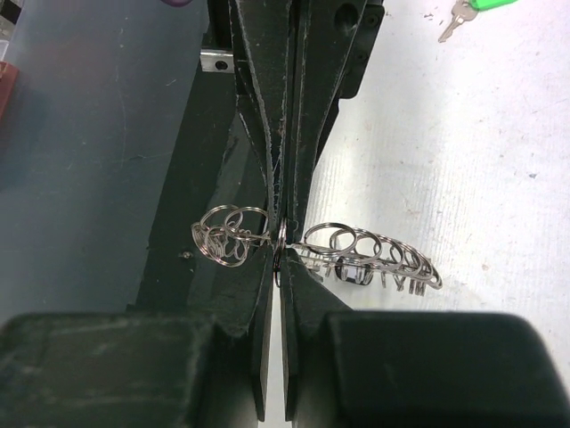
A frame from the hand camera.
Along the camera's viewing axis, the point at column 33, row 175 is 49.1 cm out.
Seen from the camera, the point at column 44, row 101 lies further off than the point at column 501, row 28 by about 16.8 cm.
The dark-capped key @ column 356, row 275 lies at roughly 33.3 cm from the camera.
From the point at column 501, row 28 to the dark-capped key @ column 356, row 275 it is 28.6 cm.
The range offset of the point at column 243, row 66 beyond the point at column 303, row 288 is 5.2 cm.
Looking through the camera, the point at column 46, row 198 is about 47.5 cm away.
